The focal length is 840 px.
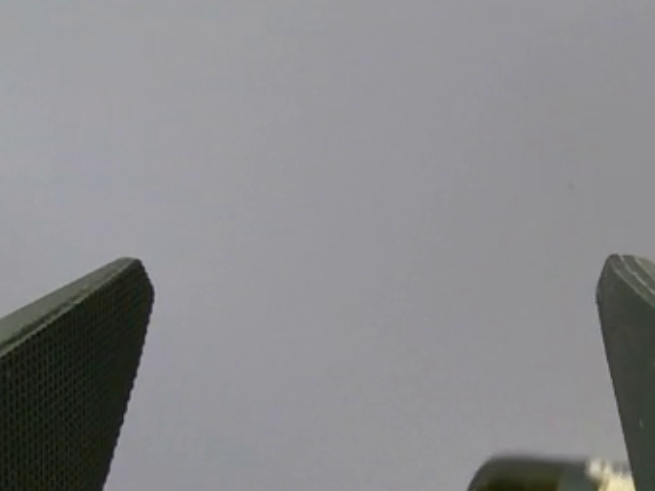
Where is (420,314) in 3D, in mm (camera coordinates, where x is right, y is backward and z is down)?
(88, -779, 62)

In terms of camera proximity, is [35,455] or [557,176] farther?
[557,176]

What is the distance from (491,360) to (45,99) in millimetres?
470

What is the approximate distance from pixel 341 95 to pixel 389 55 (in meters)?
0.058

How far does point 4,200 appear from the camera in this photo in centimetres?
77.5

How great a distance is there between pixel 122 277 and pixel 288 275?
2.090 ft

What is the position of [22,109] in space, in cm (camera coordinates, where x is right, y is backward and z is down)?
(-27.0, -77.0, -12.3)

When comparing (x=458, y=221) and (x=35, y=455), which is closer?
(x=35, y=455)

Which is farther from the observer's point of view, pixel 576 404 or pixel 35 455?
pixel 576 404

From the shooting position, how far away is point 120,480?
79.4 centimetres

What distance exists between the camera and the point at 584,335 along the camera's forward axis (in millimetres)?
780

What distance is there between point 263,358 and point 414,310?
144mm

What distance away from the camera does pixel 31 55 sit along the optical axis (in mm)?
766

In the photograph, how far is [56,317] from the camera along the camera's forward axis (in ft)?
0.381

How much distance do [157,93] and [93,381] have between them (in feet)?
2.186

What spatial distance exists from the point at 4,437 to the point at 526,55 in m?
0.718

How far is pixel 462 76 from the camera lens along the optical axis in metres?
0.758

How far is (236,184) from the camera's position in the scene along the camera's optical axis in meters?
0.771

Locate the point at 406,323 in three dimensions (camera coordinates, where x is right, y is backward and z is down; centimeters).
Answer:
(7.5, -78.0, 7.1)

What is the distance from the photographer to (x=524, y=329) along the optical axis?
78.0cm

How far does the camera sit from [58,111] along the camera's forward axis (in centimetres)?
76.9
